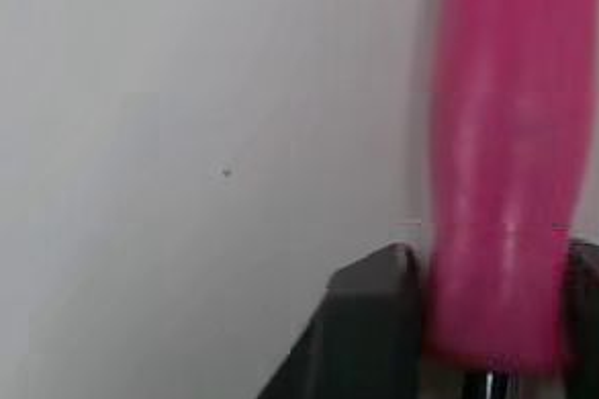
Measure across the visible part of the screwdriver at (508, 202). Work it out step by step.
True size ≈ 1.6 cm
Endpoints: (433, 198), (572, 206)
Size in pixels = √((572 - 433)² + (206 - 198)²) = 139 px
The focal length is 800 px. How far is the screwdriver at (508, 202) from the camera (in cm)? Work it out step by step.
Depth = focal length · true size / size in pixels = 800 · 1.6 / 139 = 9.2 cm
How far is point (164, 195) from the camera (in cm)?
10.5
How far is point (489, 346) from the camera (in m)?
0.087
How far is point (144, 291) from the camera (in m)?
0.102
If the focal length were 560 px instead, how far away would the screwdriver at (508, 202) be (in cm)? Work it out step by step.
Depth = focal length · true size / size in pixels = 560 · 1.6 / 139 = 6.4 cm
